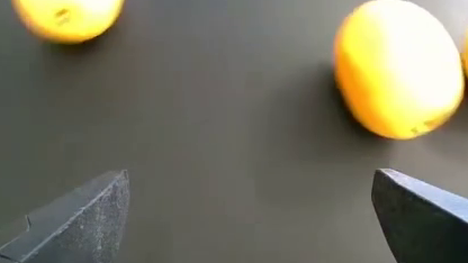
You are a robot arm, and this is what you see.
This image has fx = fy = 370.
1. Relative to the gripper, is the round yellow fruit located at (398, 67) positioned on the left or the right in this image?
Right.
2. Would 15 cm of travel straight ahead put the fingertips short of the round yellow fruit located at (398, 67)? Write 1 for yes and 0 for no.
0
